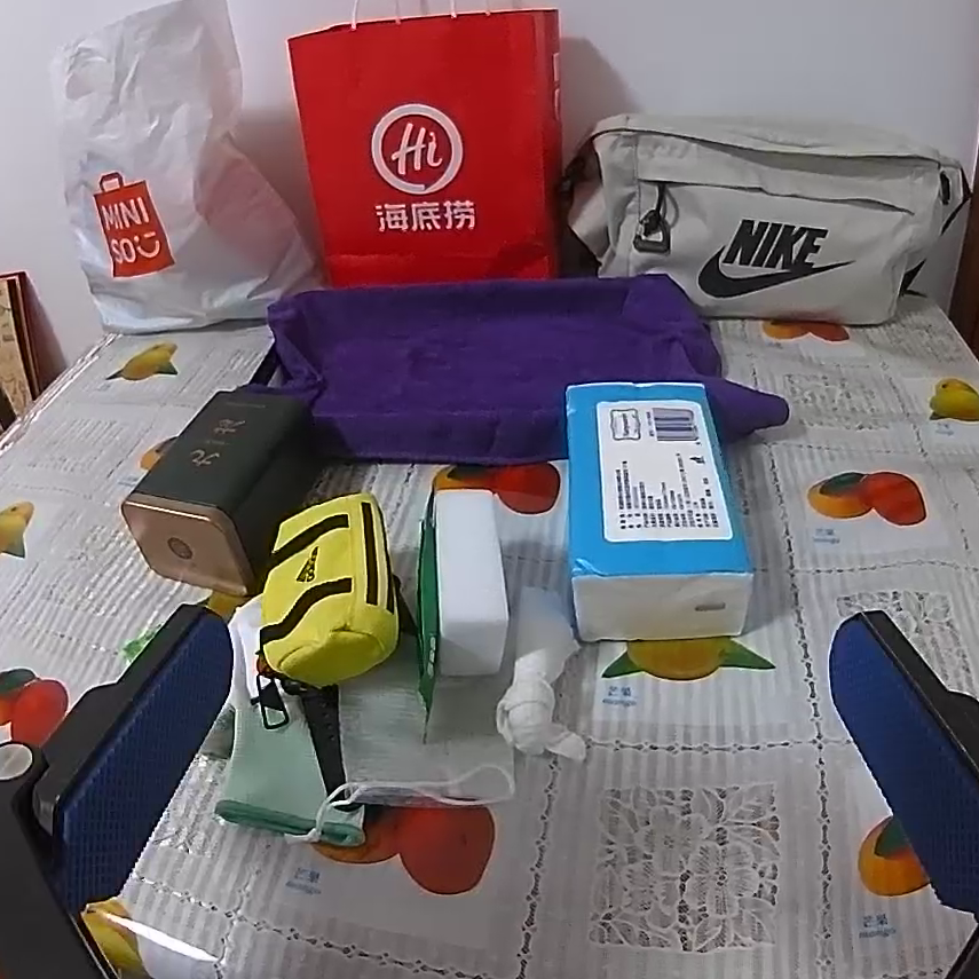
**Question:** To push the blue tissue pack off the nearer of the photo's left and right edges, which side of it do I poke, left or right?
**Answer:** left

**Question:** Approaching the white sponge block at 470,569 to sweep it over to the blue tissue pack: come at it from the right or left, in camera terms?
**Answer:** left

